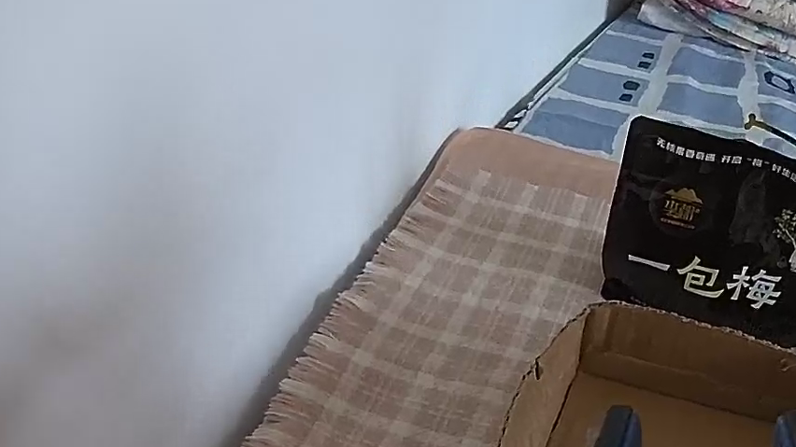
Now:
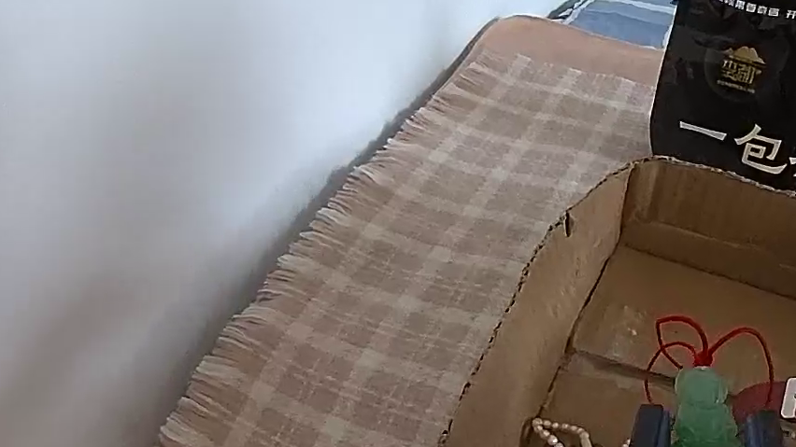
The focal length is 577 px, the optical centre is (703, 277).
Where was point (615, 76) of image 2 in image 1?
[569, 192]
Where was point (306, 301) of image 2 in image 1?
[311, 425]
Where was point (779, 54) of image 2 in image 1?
[715, 194]
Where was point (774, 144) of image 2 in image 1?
[713, 273]
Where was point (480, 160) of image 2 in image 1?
[451, 284]
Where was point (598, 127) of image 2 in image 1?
[556, 248]
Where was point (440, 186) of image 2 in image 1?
[417, 311]
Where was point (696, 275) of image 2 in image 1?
[646, 396]
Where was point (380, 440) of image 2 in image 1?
out of view
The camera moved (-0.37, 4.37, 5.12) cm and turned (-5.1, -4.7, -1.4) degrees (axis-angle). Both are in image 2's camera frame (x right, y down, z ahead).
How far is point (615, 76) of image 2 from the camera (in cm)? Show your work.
Same point in image 1: (569, 192)
Lens distortion: too large to triangulate
Estimated depth ≈ 47.1 cm
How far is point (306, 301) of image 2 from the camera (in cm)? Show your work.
Same point in image 1: (311, 425)
Lens distortion: too large to triangulate
Estimated depth ≈ 25.0 cm
